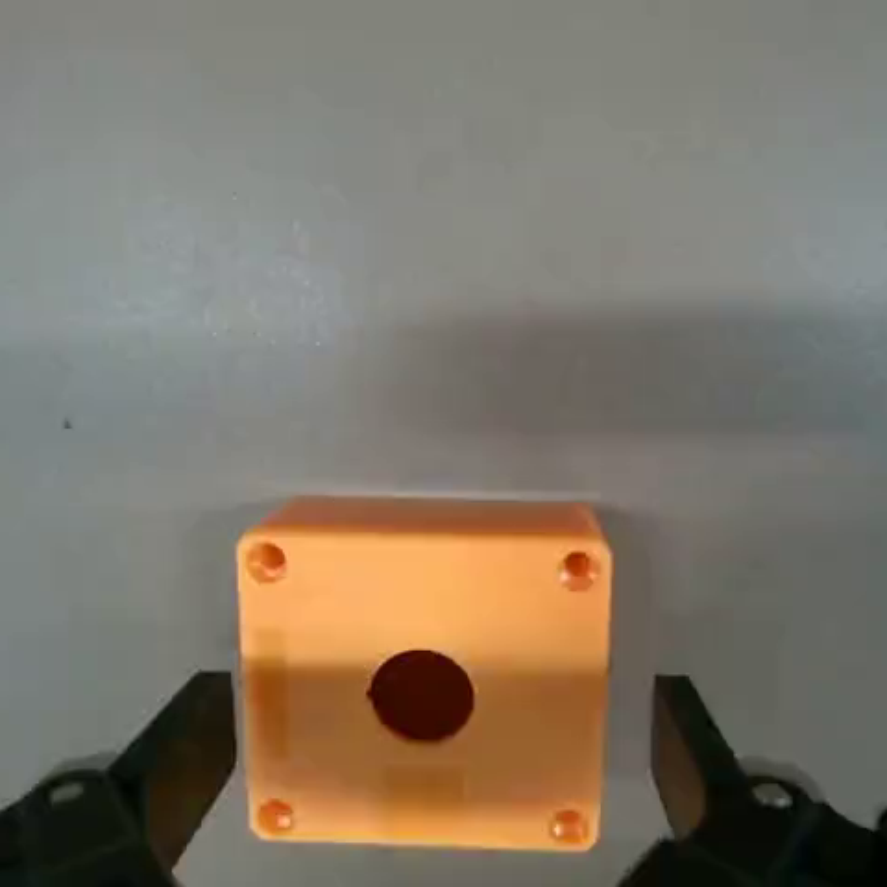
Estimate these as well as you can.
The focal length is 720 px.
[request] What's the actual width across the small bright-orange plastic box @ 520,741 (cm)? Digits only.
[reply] 7.7
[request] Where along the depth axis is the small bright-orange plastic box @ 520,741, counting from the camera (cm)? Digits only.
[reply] 15.2
